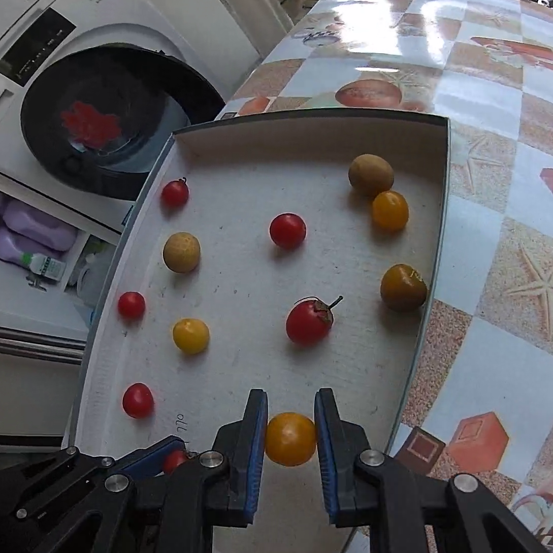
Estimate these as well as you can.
- After mirroring the image horizontally, which of the two has the smaller x coordinate, the small brown fruit at x=371, y=174 or the red cherry tomato at x=286, y=229?
= the small brown fruit
- Would a person facing the camera need to reach to their left to get the small brown fruit at x=371, y=174?
= yes
